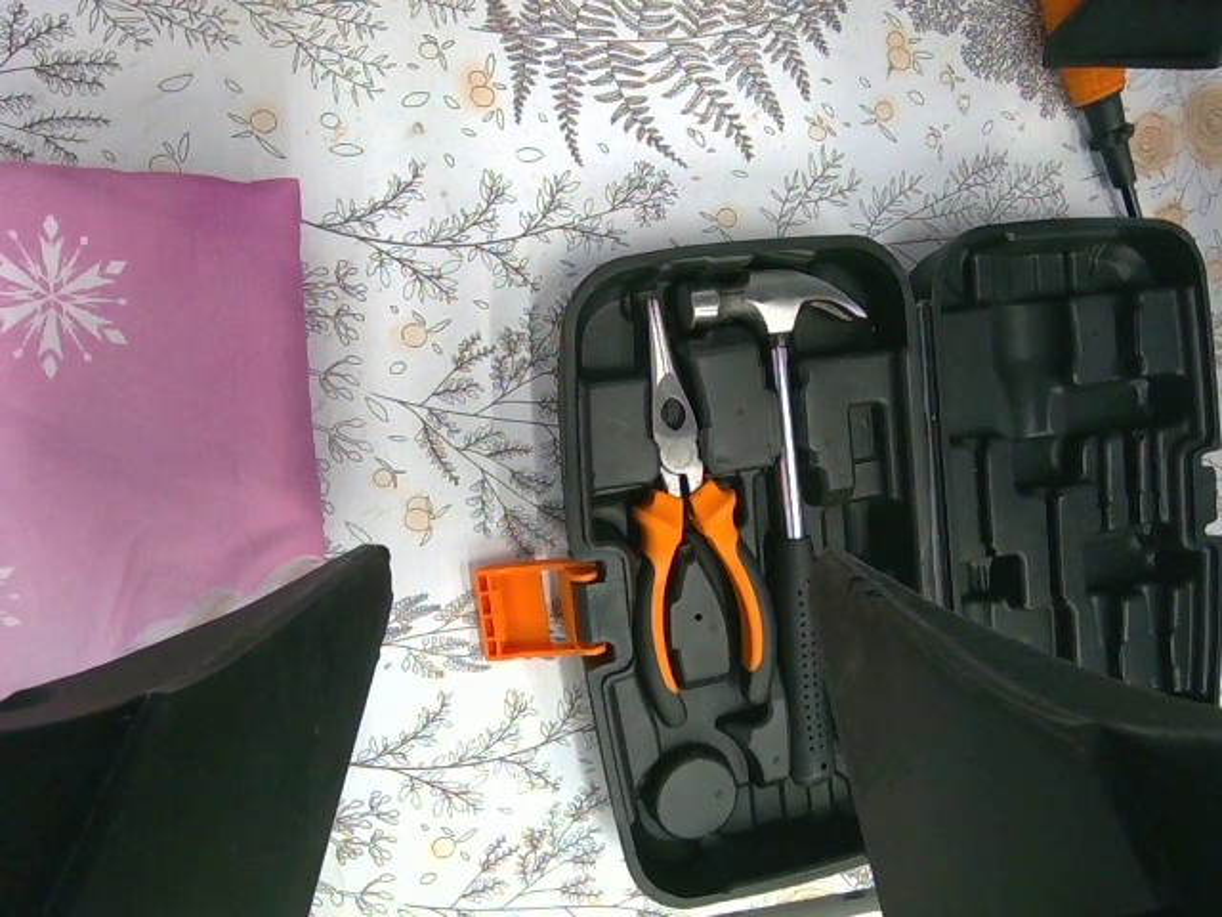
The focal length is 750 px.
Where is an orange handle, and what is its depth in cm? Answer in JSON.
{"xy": [711, 501], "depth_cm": 28.3}
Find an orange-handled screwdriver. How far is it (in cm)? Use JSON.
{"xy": [1093, 86], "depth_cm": 32.7}
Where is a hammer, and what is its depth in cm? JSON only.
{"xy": [770, 300], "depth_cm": 28.5}
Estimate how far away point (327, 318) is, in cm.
27.0
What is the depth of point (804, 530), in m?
0.30
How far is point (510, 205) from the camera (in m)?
0.28
